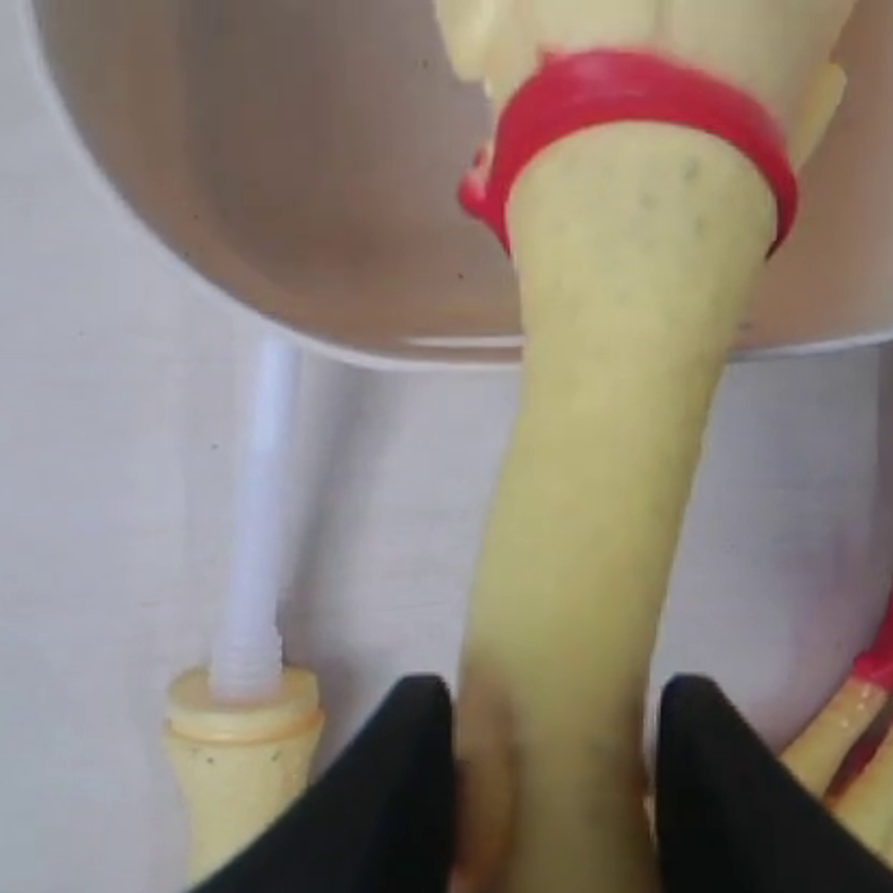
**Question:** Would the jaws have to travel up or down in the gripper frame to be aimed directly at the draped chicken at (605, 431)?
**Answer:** up

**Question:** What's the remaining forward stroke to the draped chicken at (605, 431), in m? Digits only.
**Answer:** 0.012

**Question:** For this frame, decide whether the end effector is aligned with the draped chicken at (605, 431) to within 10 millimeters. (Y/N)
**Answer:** N

